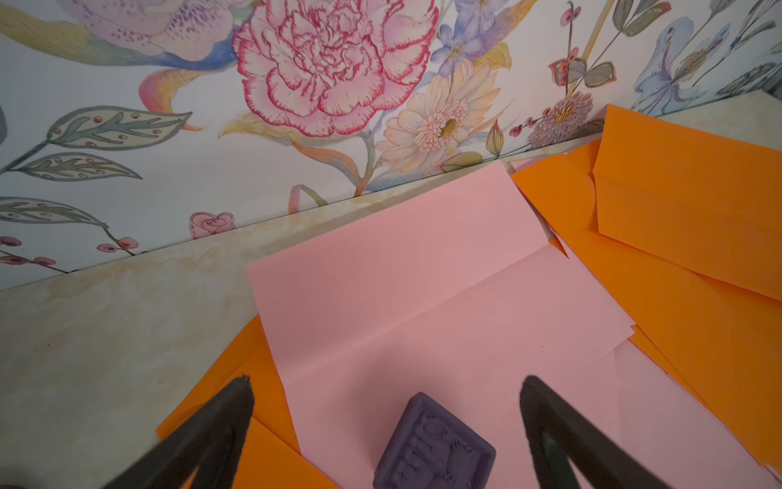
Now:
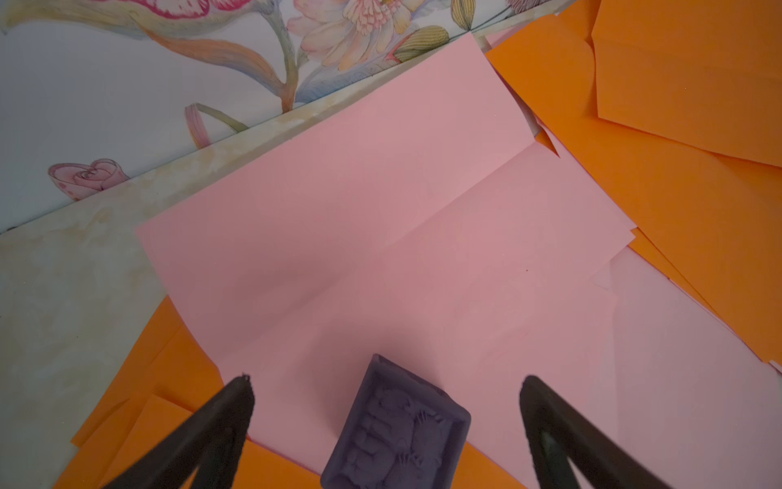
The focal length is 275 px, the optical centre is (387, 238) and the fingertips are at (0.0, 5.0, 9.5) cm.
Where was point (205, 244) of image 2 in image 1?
[293, 284]
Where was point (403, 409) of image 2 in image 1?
[441, 436]
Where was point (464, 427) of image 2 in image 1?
[490, 459]
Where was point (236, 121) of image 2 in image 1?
[320, 198]
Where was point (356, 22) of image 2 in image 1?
[419, 146]
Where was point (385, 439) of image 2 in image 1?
[427, 458]
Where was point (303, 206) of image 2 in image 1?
[366, 267]
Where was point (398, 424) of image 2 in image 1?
[438, 447]
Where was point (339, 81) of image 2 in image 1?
[399, 180]
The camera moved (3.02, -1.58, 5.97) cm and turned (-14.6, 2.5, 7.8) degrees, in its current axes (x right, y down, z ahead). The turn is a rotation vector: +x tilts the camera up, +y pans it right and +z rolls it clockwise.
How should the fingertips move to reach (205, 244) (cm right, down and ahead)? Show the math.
Same point in image 1: (293, 284)
Lens distortion: small
Corrected for the turn = (293, 284) rotated by (14.6, -2.5, -7.8) degrees = (283, 227)
Parallax in x = 283 - 205 = 78 px
Pixels from centre = 283 - 387 = -104 px
Depth = (focal length · move right - pixels from centre · move ahead) / parallax = (275 · 3.02 - (-104) · 5.97) / 78 = (830.5 - (-620.88)) / 78 = 1451.38 / 78 = 18.6 cm
Right of the camera = (x - centre x) · depth / focal length = (205 - 387) · 18.6 / 275 = -12.3 cm
Down from the camera = (y - centre y) · depth / focal length = (244 - 238) · 18.6 / 275 = 0.4 cm
Offset = (right, down, depth) - fingertips = (-12.3, 0.4, 18.6) - (0.0, 5.0, 9.5) = (-12.3, -4.6, 9.1) cm
Between the fingers? no
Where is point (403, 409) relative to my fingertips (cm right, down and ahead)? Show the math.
Same point in image 1: (441, 436)
Lens distortion: small
Corrected for the turn = (441, 436) rotated by (14.6, -2.5, -7.8) degrees = (441, 337)
Parallax in y = 337 - 409 = -72 px
Pixels from centre = 337 - 238 = 99 px
Depth = (focal length · move down - pixels from centre · move ahead) / parallax = (275 · (-1.58) - 99 · 5.97) / (-72) = (-434.5 - 591.03) / (-72) = -1025.53 / (-72) = 14.2 cm
Right of the camera ≈ 0.8 cm
Down from the camera ≈ 8.3 cm
Offset = (right, down, depth) - fingertips = (0.8, 8.3, 14.2) - (0.0, 5.0, 9.5) = (0.8, 3.3, 4.7) cm
Between the fingers? no
